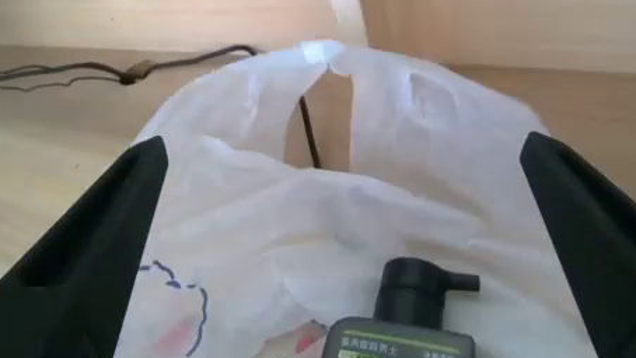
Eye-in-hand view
Length of the straight line joining the bottle at pixel (397, 336) and the bag at pixel (286, 197), in millimeters? No need to be exact. Reply in plain English.
=> Roughly 81 mm.
Find the depth of the bottle at pixel (397, 336). Give it in millimeters. No need to be exact. Reply in plain English.
=> Estimated at 202 mm.
I want to know how far the bag at pixel (286, 197) is from the camera. Give it in millimeters. No need to be exact. Reply in plain English.
=> Its depth is about 222 mm.
Okay, point (9, 74) versus point (168, 67): which one's closer to the camera? Reply in plain English.
=> Point (168, 67) is closer.
How much distance separates the camera from point (6, 323), in millimeters? No need to be exact. Reply in plain English.
=> 66 mm, roughly.
Looking at this photo, what's the depth of point (370, 276), in millimeters? No need to be exact. Reply in plain English.
=> Estimated at 236 mm.
How far from the camera would you say point (236, 223) is, in millimeters? No need to be exact. Reply in plain English.
=> 214 mm.
Point (6, 323) to point (9, 74), how far, in millimeters? No need to be exact. Reply in plain English.
=> About 734 mm apart.
